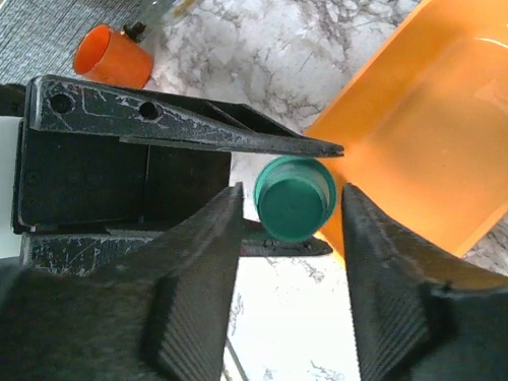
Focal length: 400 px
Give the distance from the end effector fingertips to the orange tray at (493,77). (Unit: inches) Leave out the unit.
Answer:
11
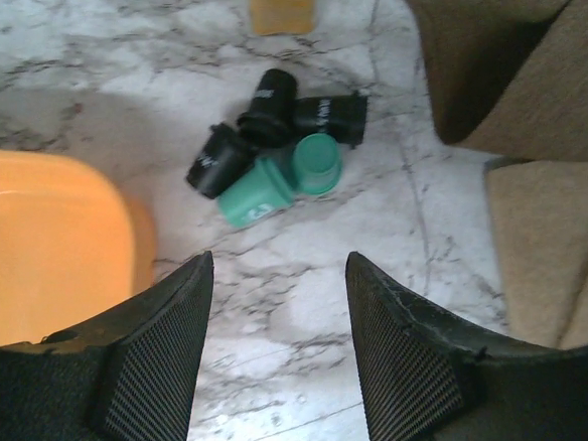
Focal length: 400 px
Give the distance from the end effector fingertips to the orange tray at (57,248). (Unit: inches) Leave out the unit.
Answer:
7
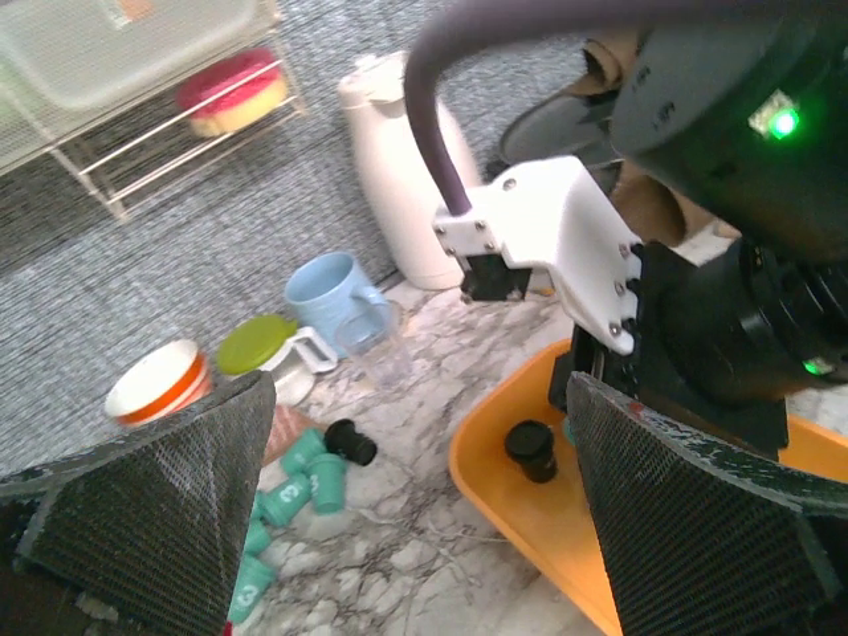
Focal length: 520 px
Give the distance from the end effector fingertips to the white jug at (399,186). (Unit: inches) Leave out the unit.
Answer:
17
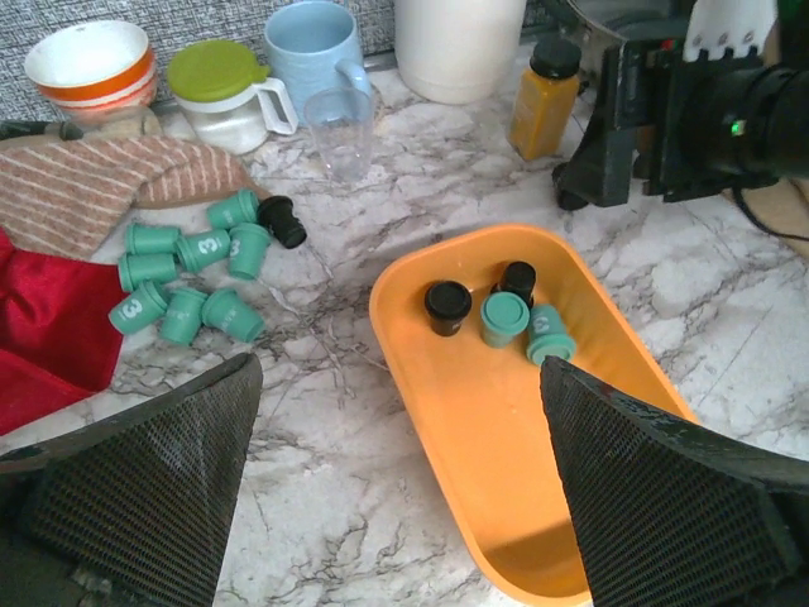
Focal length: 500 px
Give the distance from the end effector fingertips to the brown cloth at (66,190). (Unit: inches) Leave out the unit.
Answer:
16
